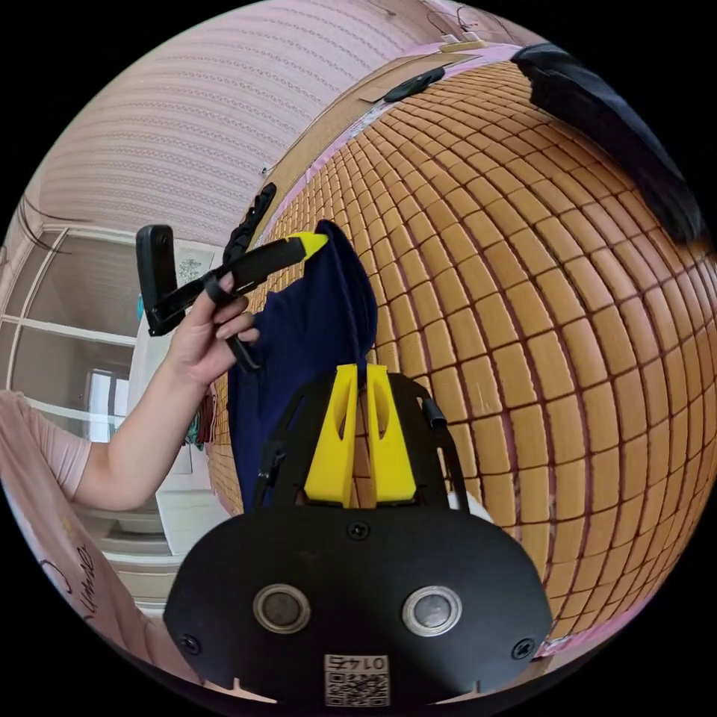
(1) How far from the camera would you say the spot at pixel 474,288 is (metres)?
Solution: approx. 0.147m
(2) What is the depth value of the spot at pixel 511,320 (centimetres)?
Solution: approx. 12.5cm
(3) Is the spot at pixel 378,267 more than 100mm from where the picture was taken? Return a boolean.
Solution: true
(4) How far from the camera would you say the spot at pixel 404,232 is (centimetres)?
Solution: approx. 20.3cm
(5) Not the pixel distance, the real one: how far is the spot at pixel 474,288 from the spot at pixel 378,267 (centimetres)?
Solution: approx. 11.6cm
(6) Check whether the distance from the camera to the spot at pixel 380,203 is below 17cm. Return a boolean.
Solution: false
